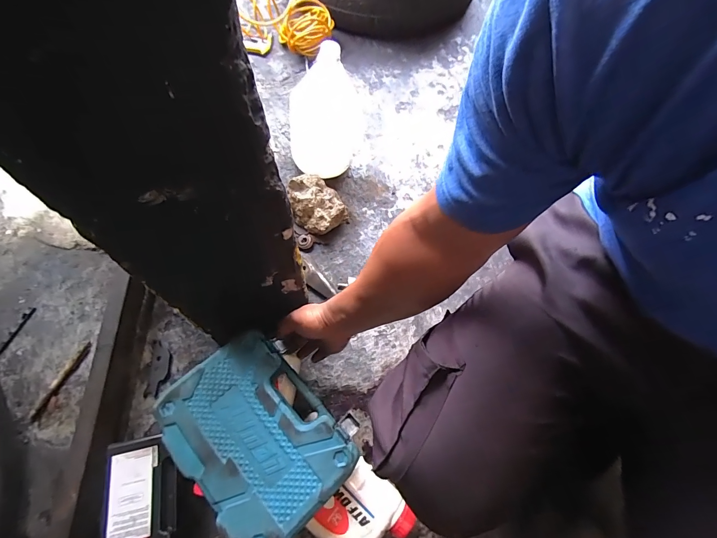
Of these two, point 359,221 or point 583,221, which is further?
point 359,221

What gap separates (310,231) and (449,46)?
0.874 metres

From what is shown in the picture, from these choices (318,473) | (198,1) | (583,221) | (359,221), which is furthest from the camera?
(359,221)

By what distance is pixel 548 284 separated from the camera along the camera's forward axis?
0.346m

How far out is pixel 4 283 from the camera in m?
0.682

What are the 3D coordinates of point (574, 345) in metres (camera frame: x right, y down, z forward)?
(0.204, 0.072, 0.318)

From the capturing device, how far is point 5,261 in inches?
27.47

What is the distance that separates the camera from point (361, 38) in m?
1.118

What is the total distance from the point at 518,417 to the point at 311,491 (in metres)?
0.312

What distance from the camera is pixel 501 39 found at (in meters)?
0.181

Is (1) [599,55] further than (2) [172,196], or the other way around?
(2) [172,196]

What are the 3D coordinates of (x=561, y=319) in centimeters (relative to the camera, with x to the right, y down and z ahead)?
(19.6, 4.9, 32.4)

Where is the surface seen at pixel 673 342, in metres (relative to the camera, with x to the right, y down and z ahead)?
(0.280, 0.065, 0.299)

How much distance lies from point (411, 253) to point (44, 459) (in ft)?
2.248

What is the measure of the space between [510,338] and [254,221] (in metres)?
0.292

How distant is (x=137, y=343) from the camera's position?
2.083ft

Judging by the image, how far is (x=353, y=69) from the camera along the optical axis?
1.045 metres

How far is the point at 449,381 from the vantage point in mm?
328

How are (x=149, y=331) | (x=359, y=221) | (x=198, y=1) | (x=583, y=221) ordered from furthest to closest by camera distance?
(x=359, y=221) → (x=149, y=331) → (x=583, y=221) → (x=198, y=1)

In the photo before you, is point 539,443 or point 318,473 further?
point 318,473

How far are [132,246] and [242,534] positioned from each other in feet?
1.279

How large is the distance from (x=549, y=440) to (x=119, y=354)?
64.8 cm

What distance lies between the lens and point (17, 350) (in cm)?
62.1
